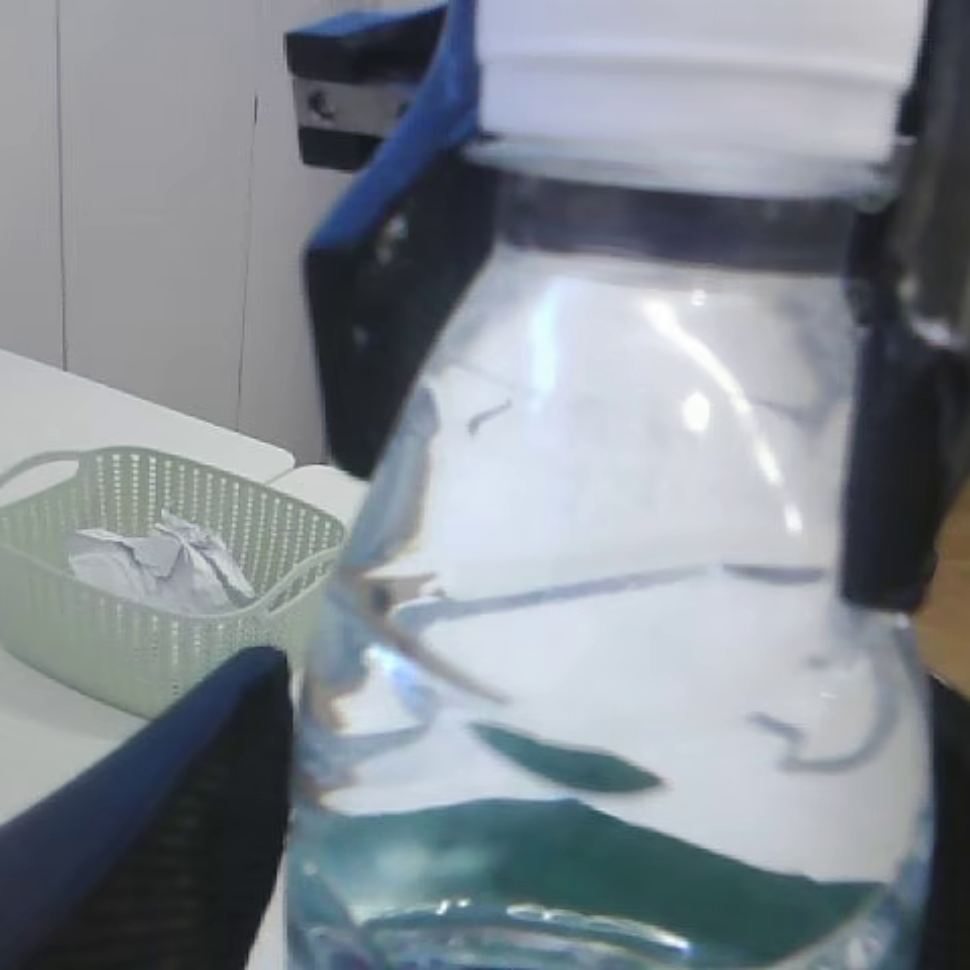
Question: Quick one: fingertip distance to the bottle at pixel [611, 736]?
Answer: 0.040 meters

